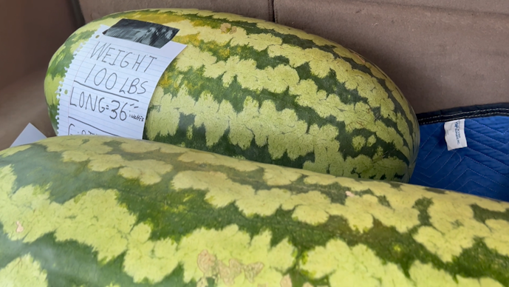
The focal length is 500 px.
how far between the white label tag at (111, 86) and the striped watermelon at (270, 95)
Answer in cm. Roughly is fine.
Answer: 34
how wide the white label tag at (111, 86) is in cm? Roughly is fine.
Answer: 21
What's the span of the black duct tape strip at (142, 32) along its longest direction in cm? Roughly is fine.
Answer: 15
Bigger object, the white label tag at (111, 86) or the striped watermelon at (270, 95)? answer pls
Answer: striped watermelon
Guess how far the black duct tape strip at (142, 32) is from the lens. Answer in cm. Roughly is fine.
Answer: 108
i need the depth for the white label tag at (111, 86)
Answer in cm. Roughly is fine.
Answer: 105
